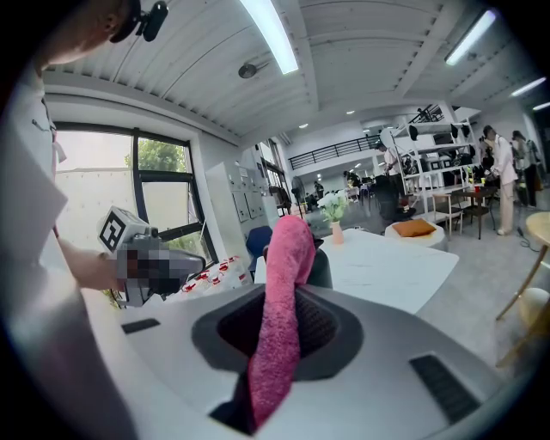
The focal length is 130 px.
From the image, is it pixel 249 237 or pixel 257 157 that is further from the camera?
pixel 257 157

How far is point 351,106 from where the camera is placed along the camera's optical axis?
1.96 meters

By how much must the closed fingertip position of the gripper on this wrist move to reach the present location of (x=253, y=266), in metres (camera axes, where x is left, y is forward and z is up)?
(0.322, 1.424, -0.566)

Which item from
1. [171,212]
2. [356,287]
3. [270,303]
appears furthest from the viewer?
[171,212]

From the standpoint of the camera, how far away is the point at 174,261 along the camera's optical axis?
14.7 cm

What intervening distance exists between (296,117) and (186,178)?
2.43 meters

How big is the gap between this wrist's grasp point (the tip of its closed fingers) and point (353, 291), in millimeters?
359

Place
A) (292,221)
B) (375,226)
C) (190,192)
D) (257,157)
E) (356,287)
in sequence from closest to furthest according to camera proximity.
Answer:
(292,221), (356,287), (190,192), (375,226), (257,157)

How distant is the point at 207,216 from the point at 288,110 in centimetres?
268.7

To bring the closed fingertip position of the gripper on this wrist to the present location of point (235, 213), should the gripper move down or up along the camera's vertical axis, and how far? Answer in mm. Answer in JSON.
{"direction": "up", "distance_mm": 102}

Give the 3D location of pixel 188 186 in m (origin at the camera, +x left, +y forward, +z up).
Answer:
(1.565, 1.931, 0.519)

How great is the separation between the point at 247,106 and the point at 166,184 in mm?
1927

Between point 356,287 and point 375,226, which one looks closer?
point 356,287

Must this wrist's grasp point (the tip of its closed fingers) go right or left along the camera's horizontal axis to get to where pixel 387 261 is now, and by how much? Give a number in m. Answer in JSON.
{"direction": "right", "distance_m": 0.413}

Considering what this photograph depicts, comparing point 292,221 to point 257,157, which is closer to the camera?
point 292,221

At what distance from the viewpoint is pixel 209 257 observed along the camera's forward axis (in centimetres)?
203.2

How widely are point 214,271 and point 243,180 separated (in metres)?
1.45

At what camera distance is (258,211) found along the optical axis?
2295 mm

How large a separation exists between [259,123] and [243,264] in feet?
9.46

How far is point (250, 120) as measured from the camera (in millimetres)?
2332

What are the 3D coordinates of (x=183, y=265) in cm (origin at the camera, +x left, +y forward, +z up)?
(13.8, 15.4, -6.9)

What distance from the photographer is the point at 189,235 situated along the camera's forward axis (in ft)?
6.17

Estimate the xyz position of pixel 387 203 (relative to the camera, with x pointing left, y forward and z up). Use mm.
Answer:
(-1868, 1864, 240)

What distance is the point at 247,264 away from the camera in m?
1.82

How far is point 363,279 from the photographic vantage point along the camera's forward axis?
1.176 feet

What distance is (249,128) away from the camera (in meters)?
2.60

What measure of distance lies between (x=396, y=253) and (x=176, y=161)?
9.098 feet
